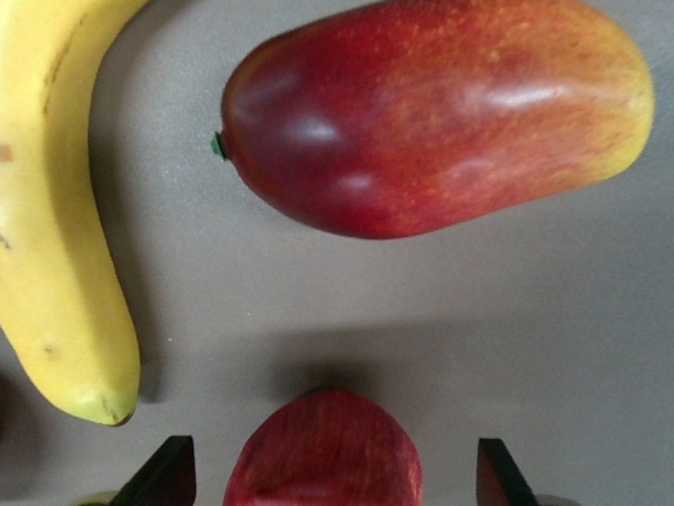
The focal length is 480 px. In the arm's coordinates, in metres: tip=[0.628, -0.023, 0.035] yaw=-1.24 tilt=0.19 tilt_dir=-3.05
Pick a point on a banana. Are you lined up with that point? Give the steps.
Banana: pixel (41, 35)
Going straight down, the gripper lands at: (335, 463)
Offset right in the image ≈ -0.080 m
Offset up in the image ≈ 0.136 m
Image right, in the arm's axes = (cos(yaw), sin(yaw)) = (cos(-1.24), sin(-1.24)) = (0.325, -0.946)
Image up, in the arm's axes = (-sin(yaw), cos(yaw)) = (0.946, 0.325)
Move = offset right × image right + offset up × image up = -0.080 × (0.325, -0.946) + 0.136 × (0.946, 0.325) = (0.103, 0.120) m
Goal = tip + move = (0.628, -0.023) + (0.103, 0.120) = (0.731, 0.097) m
Length of the move = √(0.103² + 0.120²) = 0.158 m
Lined up (within 0.02 m)? 0.158 ≥ 0.02, so no
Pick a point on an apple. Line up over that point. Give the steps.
Apple: pixel (325, 494)
Going straight down, the gripper lands at: (335, 463)
Offset right in the image ≈ 0.000 m
Offset up in the image ≈ 0.005 m, after correcting for the viewing angle (in raw pixels, the point is below the landing spot)
Image right, in the arm's axes = (cos(yaw), sin(yaw)) = (cos(-1.24), sin(-1.24)) = (0.325, -0.946)
Image up, in the arm's axes = (-sin(yaw), cos(yaw)) = (0.946, 0.325)
Move = offset right × image right + offset up × image up = 0.000 × (0.325, -0.946) + 0.005 × (0.946, 0.325) = (0.005, 0.002) m
Goal = tip + move = (0.628, -0.023) + (0.005, 0.002) = (0.633, -0.021) m
Length of the move = √(0.005² + 0.002²) = 0.005 m
Lined up before the move (within 0.02 m)? 0.005 < 0.02, so yes
